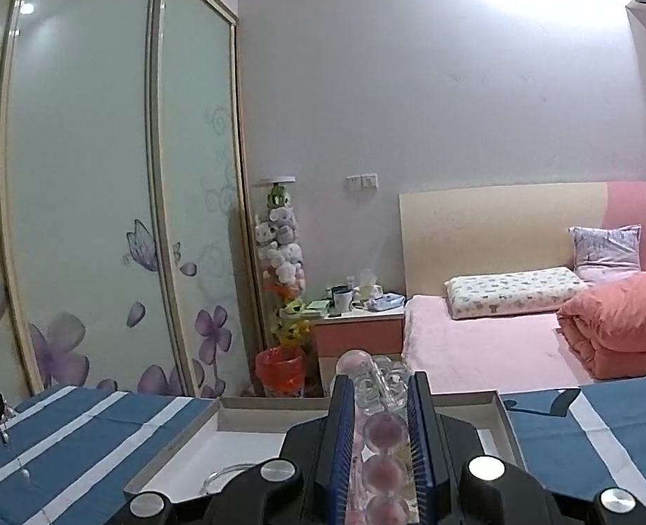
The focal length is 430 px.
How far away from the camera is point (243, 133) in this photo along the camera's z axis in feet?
8.095

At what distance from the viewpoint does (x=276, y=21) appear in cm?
235.4

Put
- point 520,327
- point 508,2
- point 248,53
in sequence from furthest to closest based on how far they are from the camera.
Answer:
point 248,53 > point 508,2 > point 520,327

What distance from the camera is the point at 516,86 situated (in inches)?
81.83

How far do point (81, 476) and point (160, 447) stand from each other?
0.106 m

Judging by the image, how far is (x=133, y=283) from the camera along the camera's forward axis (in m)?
1.496

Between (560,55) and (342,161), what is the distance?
1426 millimetres

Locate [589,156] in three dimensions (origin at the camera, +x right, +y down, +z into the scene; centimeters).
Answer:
(145.8, -61.0, 202.0)

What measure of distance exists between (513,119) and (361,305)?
1311 millimetres

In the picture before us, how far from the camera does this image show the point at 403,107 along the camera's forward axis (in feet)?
7.360

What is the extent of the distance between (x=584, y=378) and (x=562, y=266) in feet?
3.776

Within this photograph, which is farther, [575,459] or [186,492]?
[186,492]

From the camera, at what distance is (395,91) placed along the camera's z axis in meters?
2.243

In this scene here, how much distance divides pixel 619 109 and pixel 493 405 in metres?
2.384

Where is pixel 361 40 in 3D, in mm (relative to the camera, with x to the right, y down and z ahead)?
(184, -1279, 2253)

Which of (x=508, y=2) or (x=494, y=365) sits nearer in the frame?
(x=494, y=365)

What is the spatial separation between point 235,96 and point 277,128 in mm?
334

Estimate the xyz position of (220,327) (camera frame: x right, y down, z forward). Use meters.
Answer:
(-0.515, 0.314, 2.086)

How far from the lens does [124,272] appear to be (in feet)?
4.762

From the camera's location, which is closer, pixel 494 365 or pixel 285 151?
pixel 494 365

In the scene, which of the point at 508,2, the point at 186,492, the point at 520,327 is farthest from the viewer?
the point at 508,2

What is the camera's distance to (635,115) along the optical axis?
191.4cm

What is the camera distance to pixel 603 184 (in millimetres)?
1967
